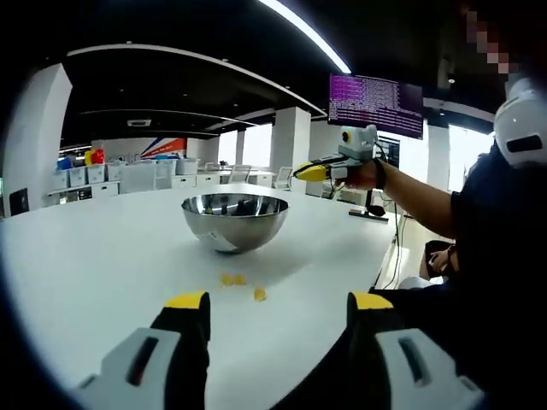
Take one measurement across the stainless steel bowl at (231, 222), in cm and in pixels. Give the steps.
Real size: about 15.5 cm
Edges: (187, 222), (283, 222)
Size in the image = 283 - 187 = 96 px
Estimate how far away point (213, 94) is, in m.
3.557
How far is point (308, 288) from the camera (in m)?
0.234
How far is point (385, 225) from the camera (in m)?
0.562
